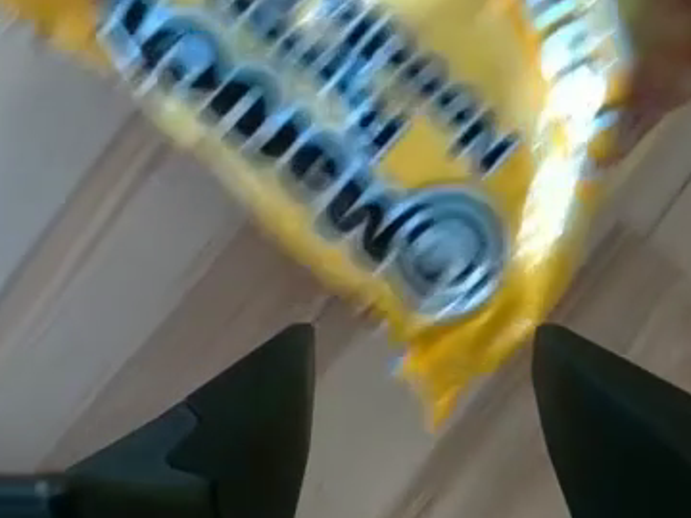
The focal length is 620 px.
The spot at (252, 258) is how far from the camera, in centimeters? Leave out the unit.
13.6
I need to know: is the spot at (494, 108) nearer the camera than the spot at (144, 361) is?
yes
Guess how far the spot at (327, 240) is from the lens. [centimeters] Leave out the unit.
10.2
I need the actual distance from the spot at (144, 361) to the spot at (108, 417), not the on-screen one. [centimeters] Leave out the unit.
1.5
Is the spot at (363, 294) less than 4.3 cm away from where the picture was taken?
no
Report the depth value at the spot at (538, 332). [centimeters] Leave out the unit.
10.4
